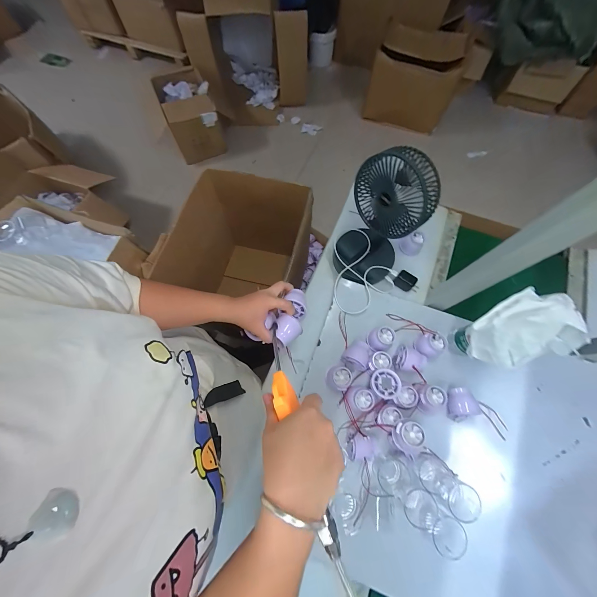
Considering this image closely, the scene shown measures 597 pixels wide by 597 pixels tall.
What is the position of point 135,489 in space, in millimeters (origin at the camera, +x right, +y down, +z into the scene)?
(-130, 153, 202)

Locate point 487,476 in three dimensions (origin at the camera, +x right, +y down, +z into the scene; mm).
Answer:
(384, 361, 513)

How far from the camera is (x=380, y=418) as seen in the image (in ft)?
1.664

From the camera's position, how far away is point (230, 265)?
4.245 feet

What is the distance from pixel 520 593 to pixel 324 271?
0.721m

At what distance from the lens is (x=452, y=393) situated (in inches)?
20.47

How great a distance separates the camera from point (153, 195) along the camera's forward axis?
67.77 inches

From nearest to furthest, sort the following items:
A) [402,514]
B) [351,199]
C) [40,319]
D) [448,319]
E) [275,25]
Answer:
1. [40,319]
2. [402,514]
3. [448,319]
4. [351,199]
5. [275,25]

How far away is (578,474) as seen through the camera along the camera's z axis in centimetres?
49.6

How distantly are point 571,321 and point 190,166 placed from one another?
1.958 metres

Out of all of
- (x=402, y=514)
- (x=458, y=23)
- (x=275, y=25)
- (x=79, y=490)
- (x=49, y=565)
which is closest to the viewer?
(x=49, y=565)

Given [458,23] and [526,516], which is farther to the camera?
[458,23]

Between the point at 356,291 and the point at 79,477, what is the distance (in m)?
0.571

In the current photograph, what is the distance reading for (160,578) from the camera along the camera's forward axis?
193 mm

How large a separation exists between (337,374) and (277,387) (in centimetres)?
26.4

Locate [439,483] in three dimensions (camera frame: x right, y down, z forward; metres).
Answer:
(0.270, 0.354, 0.483)

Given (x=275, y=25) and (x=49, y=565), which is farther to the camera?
(x=275, y=25)

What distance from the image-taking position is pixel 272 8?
1.545 metres

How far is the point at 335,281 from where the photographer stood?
0.653 meters

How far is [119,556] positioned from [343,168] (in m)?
1.957

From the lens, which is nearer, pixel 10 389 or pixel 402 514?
pixel 10 389

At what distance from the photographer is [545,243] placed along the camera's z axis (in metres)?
0.362

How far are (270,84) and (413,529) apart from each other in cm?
262.8
